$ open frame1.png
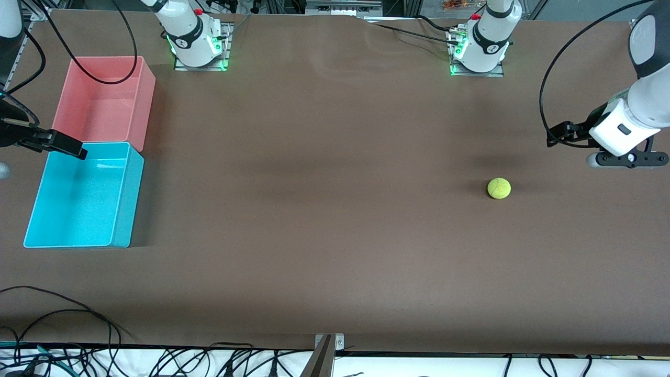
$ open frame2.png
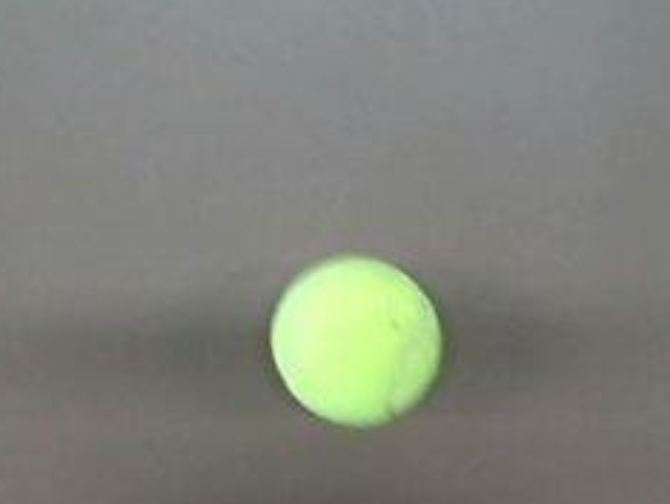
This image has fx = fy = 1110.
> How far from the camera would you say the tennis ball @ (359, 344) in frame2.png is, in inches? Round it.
About 16 inches
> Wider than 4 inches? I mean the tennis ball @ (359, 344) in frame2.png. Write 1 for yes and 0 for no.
0
